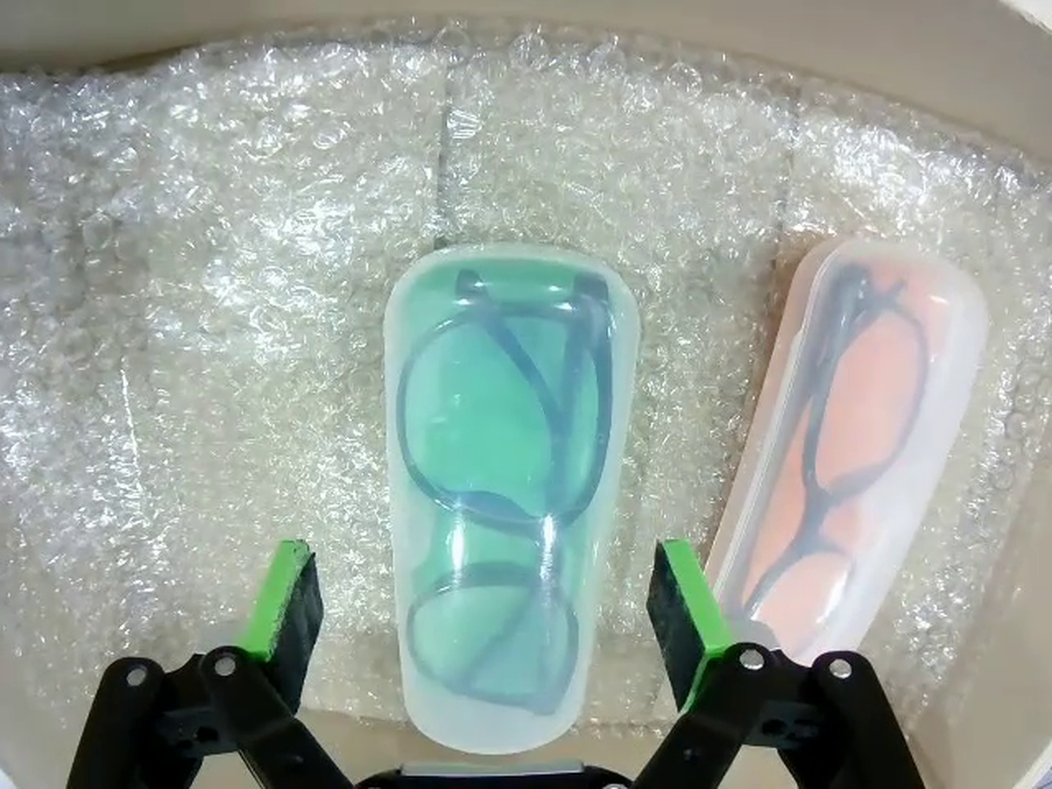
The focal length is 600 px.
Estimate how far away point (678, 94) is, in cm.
13.0
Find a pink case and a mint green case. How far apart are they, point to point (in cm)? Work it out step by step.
Pink case: pixel (853, 444), depth ≈ 15.2 cm
Mint green case: pixel (502, 492), depth ≈ 14.8 cm
Difference across the image ≈ 10.0 cm
Depth difference = 15.2 - 14.8 = 0.4 cm
Total distance = √(difference across the image² + depth difference²) = √(10.0² + 0.4²) = 10.0 cm
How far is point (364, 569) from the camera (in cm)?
18.7
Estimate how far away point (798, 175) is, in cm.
14.0
